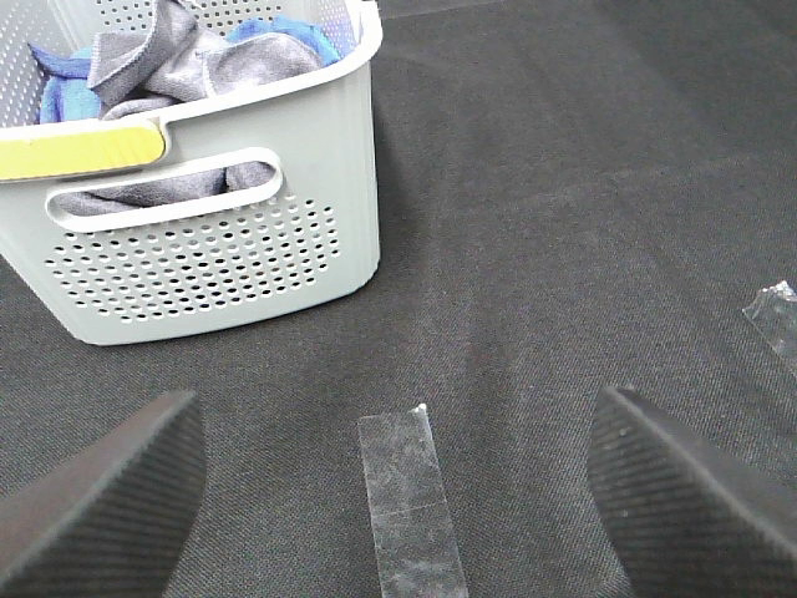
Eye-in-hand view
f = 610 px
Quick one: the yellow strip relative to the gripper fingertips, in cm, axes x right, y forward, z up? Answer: (-14.7, 16.9, 8.7)
